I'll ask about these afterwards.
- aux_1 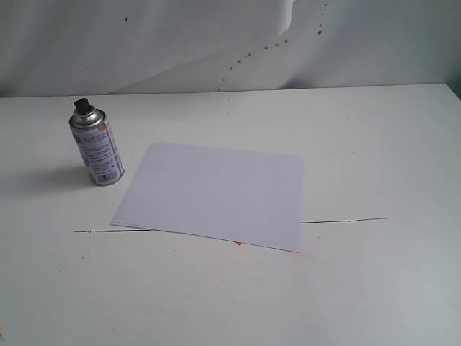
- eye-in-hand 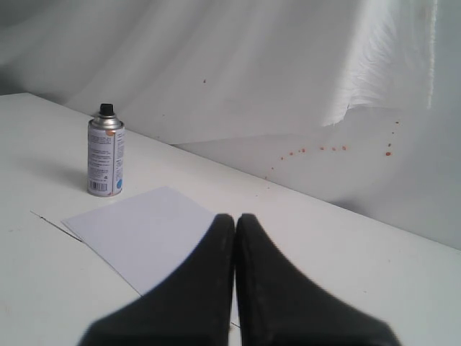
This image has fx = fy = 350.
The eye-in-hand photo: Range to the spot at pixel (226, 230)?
10.1 cm

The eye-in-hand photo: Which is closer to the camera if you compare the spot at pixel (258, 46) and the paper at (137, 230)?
the paper at (137, 230)

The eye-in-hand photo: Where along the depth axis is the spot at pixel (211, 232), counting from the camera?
10.0 cm

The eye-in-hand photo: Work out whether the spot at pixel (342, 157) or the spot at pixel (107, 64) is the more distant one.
the spot at pixel (107, 64)

